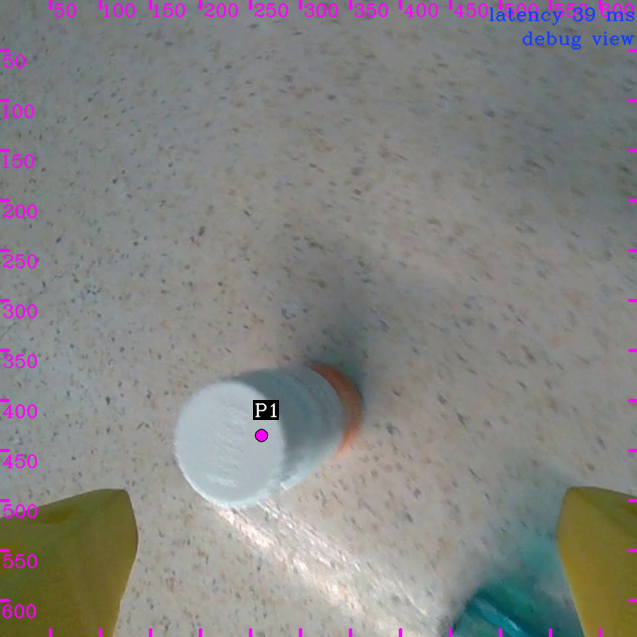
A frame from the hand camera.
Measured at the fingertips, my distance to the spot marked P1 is 8 centimeters.
